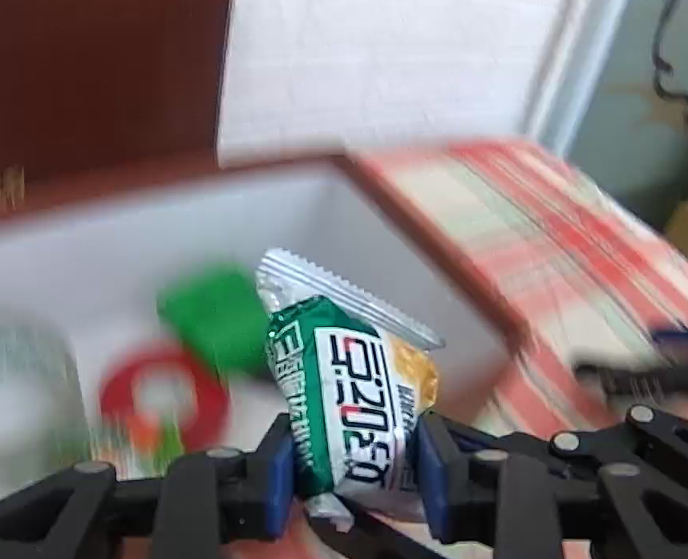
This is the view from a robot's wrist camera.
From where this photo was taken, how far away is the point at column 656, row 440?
16.6 centimetres
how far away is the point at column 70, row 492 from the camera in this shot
8.5 centimetres
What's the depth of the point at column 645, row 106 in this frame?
95.8 centimetres
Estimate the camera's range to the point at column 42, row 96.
38.2 centimetres
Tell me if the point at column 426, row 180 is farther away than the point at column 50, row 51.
yes
